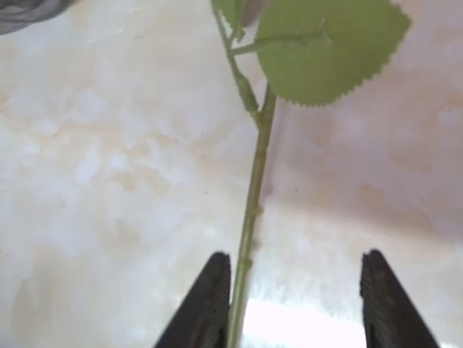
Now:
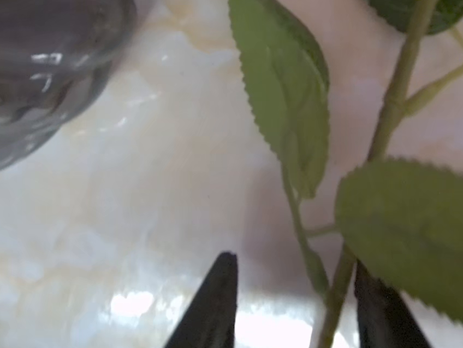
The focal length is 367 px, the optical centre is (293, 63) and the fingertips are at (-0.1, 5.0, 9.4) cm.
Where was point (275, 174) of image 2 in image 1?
[224, 39]
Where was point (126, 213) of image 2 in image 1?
[116, 78]
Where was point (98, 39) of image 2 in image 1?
out of view
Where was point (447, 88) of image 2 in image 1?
out of view
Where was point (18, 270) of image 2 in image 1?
[39, 128]
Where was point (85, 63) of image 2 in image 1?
out of view
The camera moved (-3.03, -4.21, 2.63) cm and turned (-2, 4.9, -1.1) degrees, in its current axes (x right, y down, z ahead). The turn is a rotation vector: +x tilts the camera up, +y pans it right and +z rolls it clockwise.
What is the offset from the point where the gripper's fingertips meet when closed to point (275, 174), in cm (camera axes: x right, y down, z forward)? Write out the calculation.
Same point in image 1: (224, 39)
Lens distortion: small
With the camera's turn undone = (224, 39) rotated by (2, -4.9, 1.1) degrees = (191, 24)
Shift in y = 24 - 174 = -150 px
Pixels from centre = 24 - 63 = -39 px
Depth = (focal length × move down - pixels from centre × move ahead) / shift = (367 × (-4.21) - (-39) × 2.63) / (-150) = (-1545.07 - (-102.57)) / (-150) = -1442.5 / (-150) = 9.6 cm
Right of the camera ≈ -0.5 cm
Down from the camera ≈ 2.7 cm
Offset = (right, down, depth) - fingertips = (-0.5, 2.7, 9.6) - (-0.1, 5.0, 9.4) = (-0.4, -2.3, 0.2) cm
Would closing now pinch that exact spot? no
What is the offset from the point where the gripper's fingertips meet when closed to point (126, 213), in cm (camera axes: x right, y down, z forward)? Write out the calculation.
Same point in image 1: (116, 78)
Lens distortion: small
With the camera's turn undone = (116, 78) rotated by (2, -4.9, 1.1) degrees = (76, 62)
Shift in y = 62 - 213 = -151 px
Pixels from centre = 62 - 63 = -1 px
Depth = (focal length × move down - pixels from centre × move ahead) / shift = (367 × (-4.21) - (-1) × 2.63) / (-151) = (-1545.07 - (-2.63)) / (-151) = -1542.44 / (-151) = 10.2 cm
Right of the camera ≈ -4.7 cm
Down from the camera ≈ 3.9 cm
Offset = (right, down, depth) - fingertips = (-4.7, 3.9, 10.2) - (-0.1, 5.0, 9.4) = (-4.6, -1.1, 0.8) cm
Would closing now pinch that exact spot? maybe
